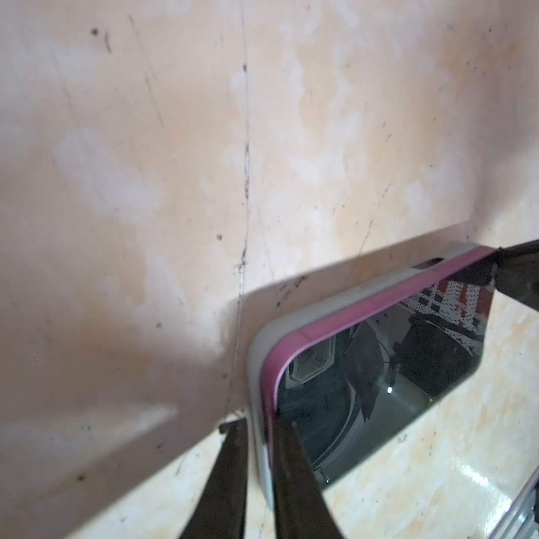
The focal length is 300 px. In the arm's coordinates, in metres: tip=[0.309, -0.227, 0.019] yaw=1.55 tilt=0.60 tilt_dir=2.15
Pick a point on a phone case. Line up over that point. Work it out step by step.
Phone case: at (255, 373)
Spot straight below the gripper: (249, 432)
Offset right in the image: about 0.003 m
Offset up in the image: about 0.018 m
Image right, in the arm's axes = (cos(yaw), sin(yaw)) = (cos(1.55), sin(1.55)) = (0.021, 1.000)
Image up, in the arm's axes = (-sin(yaw), cos(yaw)) = (-1.000, 0.021)
Move = offset right * image right + offset up * image up = 0.003 * (0.021, 1.000) + 0.018 * (-1.000, 0.021) = (-0.018, 0.003) m
New position = tip + move = (0.309, -0.227) + (-0.018, 0.003) = (0.291, -0.224) m
Distance to move = sqrt((-0.018)^2 + 0.003^2) = 0.018 m
Lined up to begin with (within 0.02 m)? 0.018 < 0.02, so yes
